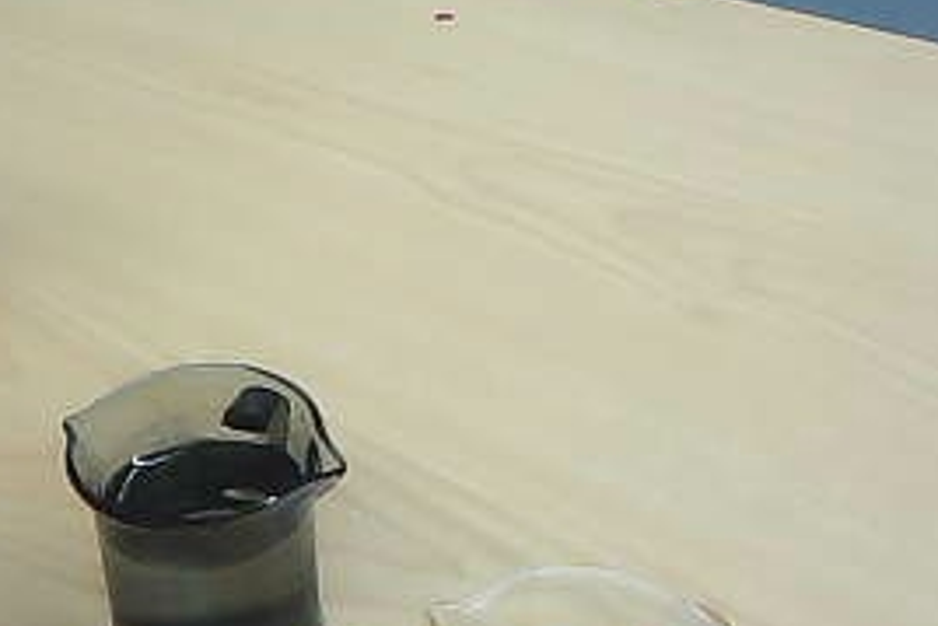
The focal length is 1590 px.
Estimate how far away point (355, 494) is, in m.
0.436
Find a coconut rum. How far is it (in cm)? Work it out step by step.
Pixel: (215, 491)
Edge pixels: (112, 584), (314, 564)
Size in pixels = sqrt((314 - 112)^2 + (584 - 564)^2) = 203 px
Physical size: about 4.6 cm
Depth = focal length * physical size / size in pixels = 1590 * 4.6 / 203 = 36.0 cm
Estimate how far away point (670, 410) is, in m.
0.462
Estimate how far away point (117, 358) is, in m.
0.496
